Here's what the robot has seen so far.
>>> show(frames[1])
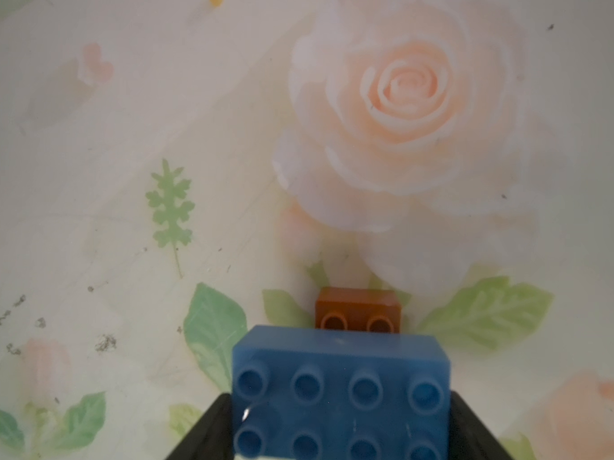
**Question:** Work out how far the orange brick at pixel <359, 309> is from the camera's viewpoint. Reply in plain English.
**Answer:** From where the picture was taken, the orange brick at pixel <359, 309> is about 112 millimetres away.

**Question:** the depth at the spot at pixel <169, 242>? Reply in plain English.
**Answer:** Along the camera's viewing axis, the spot at pixel <169, 242> is 143 millimetres out.

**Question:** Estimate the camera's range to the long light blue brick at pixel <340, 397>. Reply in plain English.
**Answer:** The depth of the long light blue brick at pixel <340, 397> is 83 millimetres.

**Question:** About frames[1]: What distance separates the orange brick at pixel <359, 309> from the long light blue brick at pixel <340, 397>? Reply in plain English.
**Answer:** In the real scene, the orange brick at pixel <359, 309> and the long light blue brick at pixel <340, 397> are separated by 35 millimetres, point to point.

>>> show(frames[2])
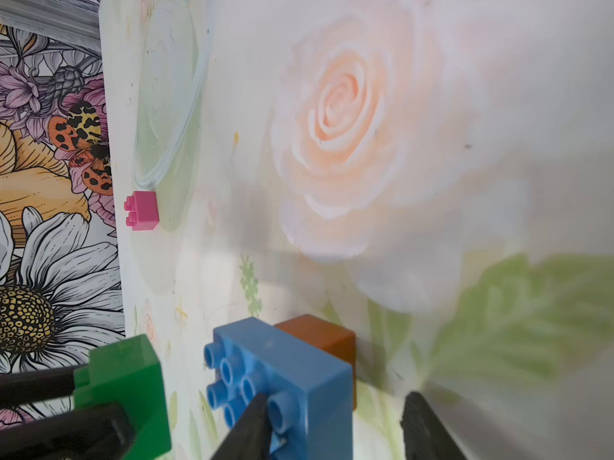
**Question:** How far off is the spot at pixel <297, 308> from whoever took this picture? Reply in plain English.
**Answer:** From the viewpoint of this photo, the spot at pixel <297, 308> is 150 millimetres away.

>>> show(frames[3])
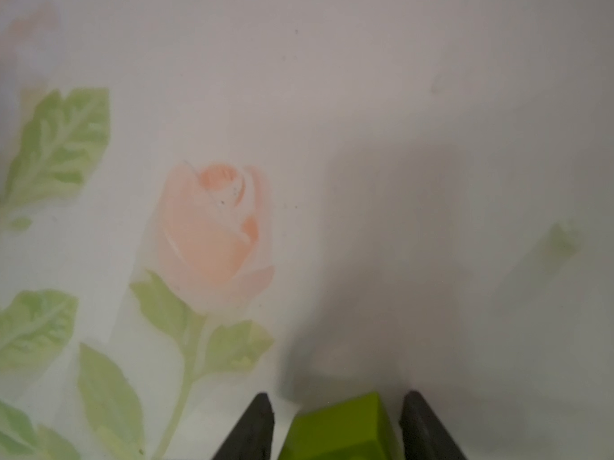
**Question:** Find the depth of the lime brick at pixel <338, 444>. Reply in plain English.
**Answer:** The distance between the lens and the lime brick at pixel <338, 444> is 82 millimetres.

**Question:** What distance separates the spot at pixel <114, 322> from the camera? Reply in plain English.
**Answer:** The spot at pixel <114, 322> sits 120 millimetres from the camera.

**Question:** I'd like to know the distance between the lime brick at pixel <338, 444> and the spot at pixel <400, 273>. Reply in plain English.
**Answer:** The vector from the lime brick at pixel <338, 444> to the spot at pixel <400, 273> has a length of 48 millimetres.

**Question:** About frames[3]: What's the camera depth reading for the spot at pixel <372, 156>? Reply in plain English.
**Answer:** The camera is separated from the spot at pixel <372, 156> by 88 millimetres.

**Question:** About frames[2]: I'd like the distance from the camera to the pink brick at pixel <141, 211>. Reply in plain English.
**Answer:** The camera depth at the pink brick at pixel <141, 211> is 324 millimetres.

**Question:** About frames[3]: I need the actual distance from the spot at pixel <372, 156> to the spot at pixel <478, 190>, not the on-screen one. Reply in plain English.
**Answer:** distance from the spot at pixel <372, 156> to the spot at pixel <478, 190> is roughly 32 millimetres

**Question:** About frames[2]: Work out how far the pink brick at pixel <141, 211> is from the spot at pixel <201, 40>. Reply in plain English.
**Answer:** The pink brick at pixel <141, 211> and the spot at pixel <201, 40> are 175 millimetres apart.

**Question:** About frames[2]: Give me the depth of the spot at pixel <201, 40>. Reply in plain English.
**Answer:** The spot at pixel <201, 40> appears at a camera distance of 221 millimetres.

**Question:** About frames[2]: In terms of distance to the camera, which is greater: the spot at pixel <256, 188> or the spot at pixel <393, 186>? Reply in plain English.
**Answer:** Comparing the spot at pixel <393, 186> and the spot at pixel <256, 188>, the more distant object is the spot at pixel <256, 188>.

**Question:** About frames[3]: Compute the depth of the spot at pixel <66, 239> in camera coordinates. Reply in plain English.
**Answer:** The depth of the spot at pixel <66, 239> is 120 millimetres.

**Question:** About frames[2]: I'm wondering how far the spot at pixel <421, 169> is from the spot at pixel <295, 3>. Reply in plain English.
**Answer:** The real-world distance between the spot at pixel <295, 3> and the spot at pixel <421, 169> is approximately 99 millimetres.

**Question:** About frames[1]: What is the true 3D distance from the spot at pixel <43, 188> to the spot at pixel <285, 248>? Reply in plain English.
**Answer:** A straight line from the spot at pixel <43, 188> to the spot at pixel <285, 248> would be 116 millimetres long.

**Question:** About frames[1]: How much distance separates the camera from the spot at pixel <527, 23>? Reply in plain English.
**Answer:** The image puts the spot at pixel <527, 23> at a depth of 111 millimetres.

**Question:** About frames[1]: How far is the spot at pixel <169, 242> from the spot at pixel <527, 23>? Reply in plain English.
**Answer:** The distance separating the spot at pixel <169, 242> and the spot at pixel <527, 23> is roughly 173 millimetres.

